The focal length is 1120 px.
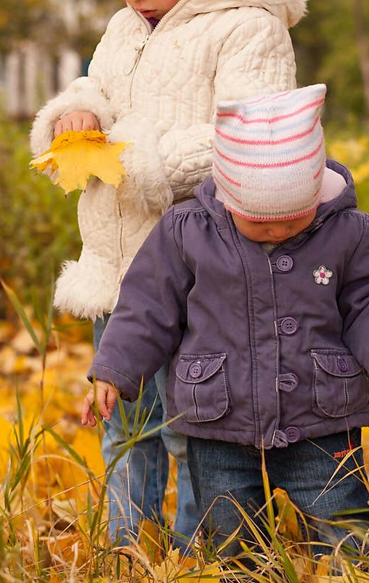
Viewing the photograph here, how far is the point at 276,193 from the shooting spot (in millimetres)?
1998

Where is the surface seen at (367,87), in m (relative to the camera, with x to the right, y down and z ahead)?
(2.07, -2.30, 12.49)

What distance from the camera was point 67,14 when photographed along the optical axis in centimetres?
2723

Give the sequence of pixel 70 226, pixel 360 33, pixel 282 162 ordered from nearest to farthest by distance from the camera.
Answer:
pixel 282 162 → pixel 70 226 → pixel 360 33

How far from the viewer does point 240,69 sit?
2.25 m

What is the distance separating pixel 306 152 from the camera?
201cm

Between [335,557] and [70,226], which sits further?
[70,226]

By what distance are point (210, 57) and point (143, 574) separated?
104 centimetres

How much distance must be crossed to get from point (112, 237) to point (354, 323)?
22.7 inches

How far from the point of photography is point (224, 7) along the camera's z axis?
2307 mm

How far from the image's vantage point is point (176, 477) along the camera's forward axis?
118 inches

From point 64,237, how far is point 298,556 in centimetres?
284

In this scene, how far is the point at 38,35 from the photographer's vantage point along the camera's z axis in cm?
2577

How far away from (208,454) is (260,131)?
2.20 ft

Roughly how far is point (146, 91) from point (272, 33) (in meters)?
0.29

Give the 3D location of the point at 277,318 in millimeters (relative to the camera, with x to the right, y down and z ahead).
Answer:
(177, 50, 2117)

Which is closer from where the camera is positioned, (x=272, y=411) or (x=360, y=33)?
(x=272, y=411)

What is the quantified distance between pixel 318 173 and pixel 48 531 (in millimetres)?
1132

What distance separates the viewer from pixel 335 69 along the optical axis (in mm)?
22712

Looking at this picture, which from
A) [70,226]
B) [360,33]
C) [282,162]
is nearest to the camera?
[282,162]

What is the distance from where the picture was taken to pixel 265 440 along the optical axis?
2.13m

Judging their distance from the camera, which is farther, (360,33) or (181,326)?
(360,33)

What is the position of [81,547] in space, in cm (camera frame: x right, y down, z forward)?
(-20, 51, 225)
